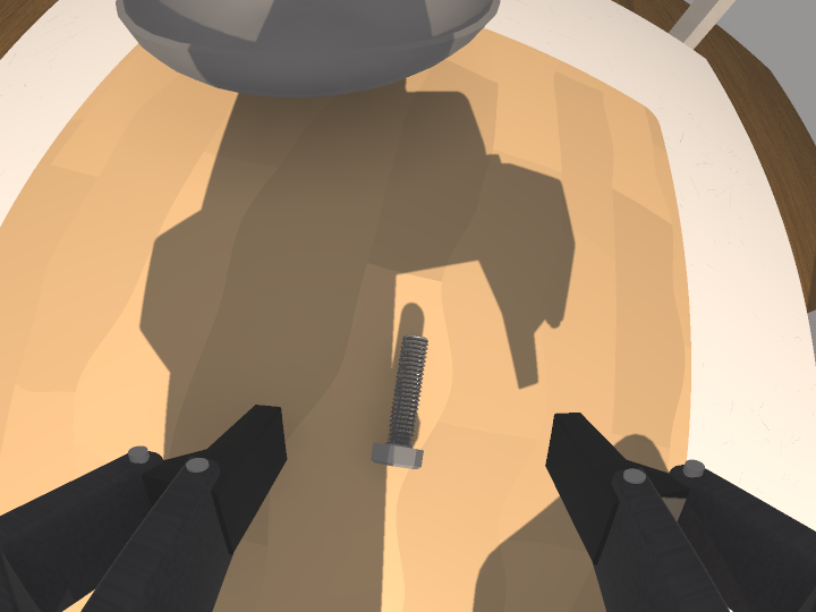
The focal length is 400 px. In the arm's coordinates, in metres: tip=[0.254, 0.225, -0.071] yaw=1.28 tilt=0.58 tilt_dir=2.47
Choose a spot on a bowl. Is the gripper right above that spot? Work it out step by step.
Bowl: at (303, 34)
Where the gripper would land: (405, 442)
Gap right in the picture ≈ -0.056 m
Gap up in the picture ≈ 0.174 m
Picture right, in the arm's axes = (cos(yaw), sin(yaw)) = (cos(1.28), sin(1.28)) = (0.287, 0.958)
Picture up, in the arm's axes = (-sin(yaw), cos(yaw)) = (-0.958, 0.287)
Move = gap right · picture right + gap up · picture up = -0.056 · (0.287, 0.958) + 0.174 · (-0.958, 0.287) = (-0.183, -0.004) m
Goal = tip + move = (0.254, 0.225) + (-0.183, -0.004) = (0.071, 0.221) m
Length of the move = √((-0.183)² + (-0.004)²) = 0.183 m
Lined up (within 0.02 m)? 0.183 ≥ 0.02, so no
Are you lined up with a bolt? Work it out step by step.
Bolt: at (405, 408)
Where the gripper would land: (405, 442)
Gap right in the picture ≈ -0.002 m
Gap up in the picture ≈ 0.010 m
Picture right, in the arm's axes = (cos(yaw), sin(yaw)) = (cos(1.28), sin(1.28)) = (0.287, 0.958)
Picture up, in the arm's axes = (-sin(yaw), cos(yaw)) = (-0.958, 0.287)
Move = gap right · picture right + gap up · picture up = -0.002 · (0.287, 0.958) + 0.010 · (-0.958, 0.287) = (-0.010, 0.001) m
Goal = tip + move = (0.254, 0.225) + (-0.010, 0.001) = (0.244, 0.226) m
Length of the move = √((-0.010)² + 0.001²) = 0.010 m
Lined up (within 0.02 m)? 0.010 < 0.02, so yes
